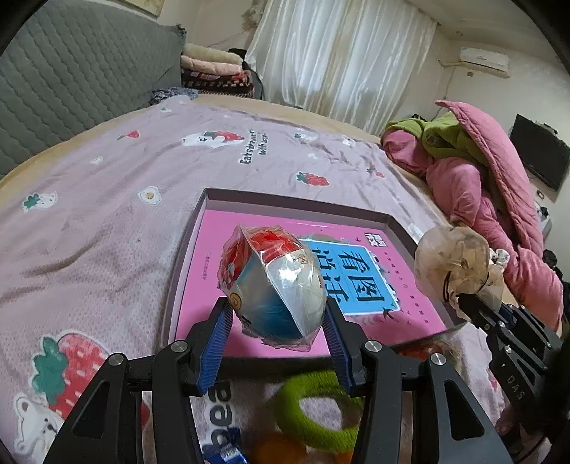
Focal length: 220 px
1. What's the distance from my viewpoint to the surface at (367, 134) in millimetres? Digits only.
1334
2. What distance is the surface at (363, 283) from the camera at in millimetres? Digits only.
246
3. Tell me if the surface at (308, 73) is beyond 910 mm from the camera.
Yes
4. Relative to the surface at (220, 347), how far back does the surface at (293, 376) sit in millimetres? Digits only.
48
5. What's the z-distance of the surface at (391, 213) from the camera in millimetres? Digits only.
441
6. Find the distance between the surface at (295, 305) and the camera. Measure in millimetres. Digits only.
93
